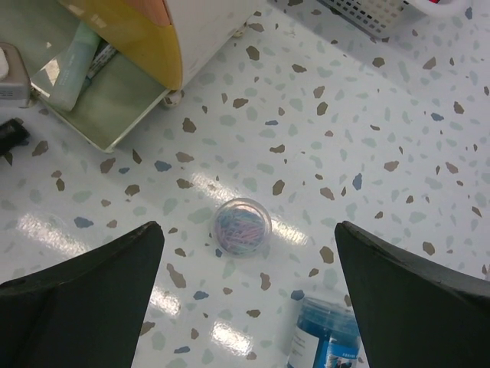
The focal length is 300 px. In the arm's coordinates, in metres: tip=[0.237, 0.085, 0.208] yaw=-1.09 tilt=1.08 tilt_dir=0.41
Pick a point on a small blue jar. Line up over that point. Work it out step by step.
Small blue jar: pixel (325, 339)
Going straight down, the gripper lands at: (226, 238)
Offset right in the image ≈ 0.093 m
Offset up in the image ≈ -0.094 m
Image right, in the arm's axes = (cos(yaw), sin(yaw)) = (cos(-1.09), sin(-1.09)) = (0.462, -0.887)
Image up, in the arm's axes = (-sin(yaw), cos(yaw)) = (0.887, 0.462)
Move = offset right × image right + offset up × image up = 0.093 × (0.462, -0.887) + (-0.094) × (0.887, 0.462) = (-0.040, -0.126) m
Goal = tip + move = (0.237, 0.085) + (-0.040, -0.126) = (0.197, -0.041) m
Length of the move = √((-0.040)² + (-0.126)²) = 0.132 m
Already lined up (within 0.02 m)? 0.132 ≥ 0.02, so no
